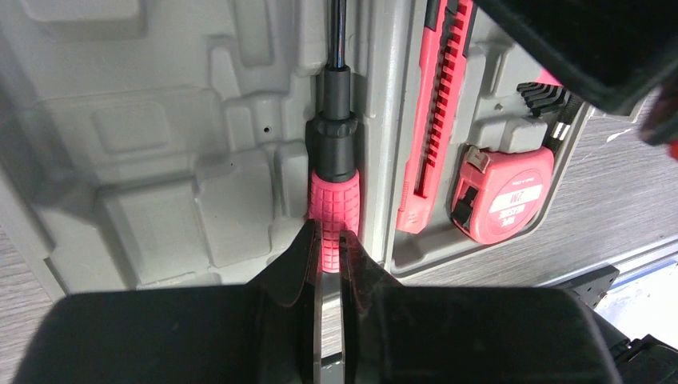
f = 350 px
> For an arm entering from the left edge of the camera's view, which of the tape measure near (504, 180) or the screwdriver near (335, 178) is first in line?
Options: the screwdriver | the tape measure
the screwdriver
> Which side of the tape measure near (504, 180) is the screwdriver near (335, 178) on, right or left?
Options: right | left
left
